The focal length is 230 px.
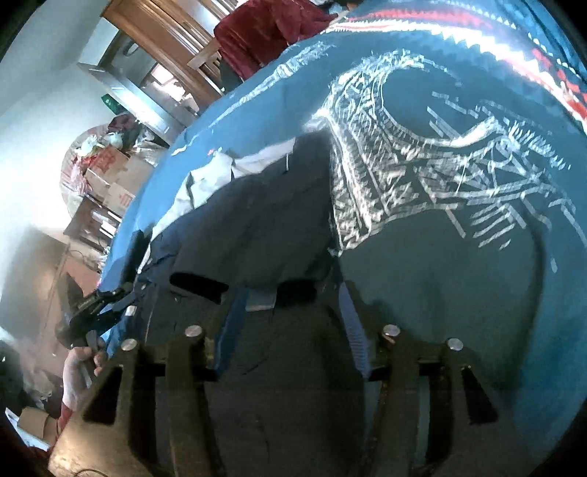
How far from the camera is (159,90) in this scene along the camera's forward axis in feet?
6.870

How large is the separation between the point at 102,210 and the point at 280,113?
186.2 cm

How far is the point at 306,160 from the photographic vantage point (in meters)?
0.227

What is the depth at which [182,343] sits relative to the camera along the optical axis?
6.9 cm

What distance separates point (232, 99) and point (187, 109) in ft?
6.814

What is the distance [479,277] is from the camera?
8.6 cm

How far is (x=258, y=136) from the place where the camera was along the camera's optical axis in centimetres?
34.9

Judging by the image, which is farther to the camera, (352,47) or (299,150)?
(352,47)

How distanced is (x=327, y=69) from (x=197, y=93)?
1.852 metres

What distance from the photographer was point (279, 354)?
0.144 meters

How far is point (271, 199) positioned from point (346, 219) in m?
0.079

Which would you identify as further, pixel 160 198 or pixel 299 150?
pixel 160 198

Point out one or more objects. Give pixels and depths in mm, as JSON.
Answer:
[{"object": "dark garment", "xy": [256, 228], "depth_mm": 200}]

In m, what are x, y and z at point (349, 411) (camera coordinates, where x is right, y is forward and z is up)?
(0.035, 0.098, -0.102)

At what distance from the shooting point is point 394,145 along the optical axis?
16.6 cm

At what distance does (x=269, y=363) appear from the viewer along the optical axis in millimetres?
143

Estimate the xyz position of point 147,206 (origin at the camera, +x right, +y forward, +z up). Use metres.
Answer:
(-0.461, 0.624, 0.092)

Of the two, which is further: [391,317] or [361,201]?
[361,201]
